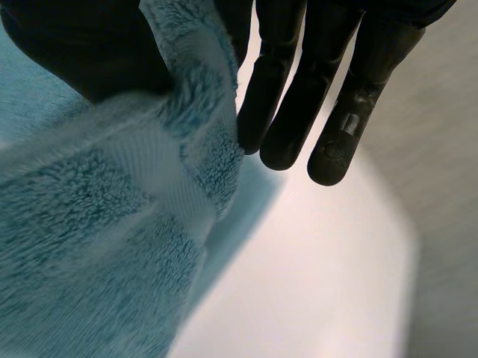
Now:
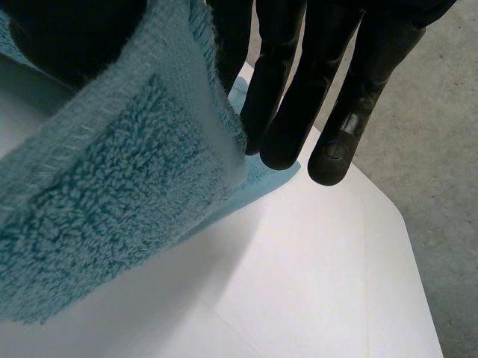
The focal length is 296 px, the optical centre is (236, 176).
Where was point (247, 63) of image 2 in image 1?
hidden
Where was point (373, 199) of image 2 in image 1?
[399, 217]
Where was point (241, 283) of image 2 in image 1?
[219, 284]
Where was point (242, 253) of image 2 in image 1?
[229, 259]
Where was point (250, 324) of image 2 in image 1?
[216, 321]
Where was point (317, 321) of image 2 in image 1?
[281, 329]
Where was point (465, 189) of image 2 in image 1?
out of view
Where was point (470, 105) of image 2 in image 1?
out of view
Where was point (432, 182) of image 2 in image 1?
[473, 213]
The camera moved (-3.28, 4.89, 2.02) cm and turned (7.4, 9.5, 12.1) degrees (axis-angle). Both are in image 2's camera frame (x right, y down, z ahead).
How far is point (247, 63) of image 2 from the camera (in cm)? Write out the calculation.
Same point in image 1: hidden, so can't triangulate
Estimated depth ~ 64.2 cm
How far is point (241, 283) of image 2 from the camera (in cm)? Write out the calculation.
Same point in image 1: (219, 284)
Lens distortion: small
Without the rotation = (219, 284) rotated by (-7.4, -9.5, -12.1) degrees = (196, 339)
Disparity in y = 339 - 283 = 56 px
Pixels from centre = 339 - 176 = 163 px
Depth = (focal length * move down - pixels from centre * move ahead) / disparity = (296 * 4.89 - 163 * 2.02) / 56 = (1447.44 - 329.26) / 56 = 1118.18 / 56 = 20.0 cm
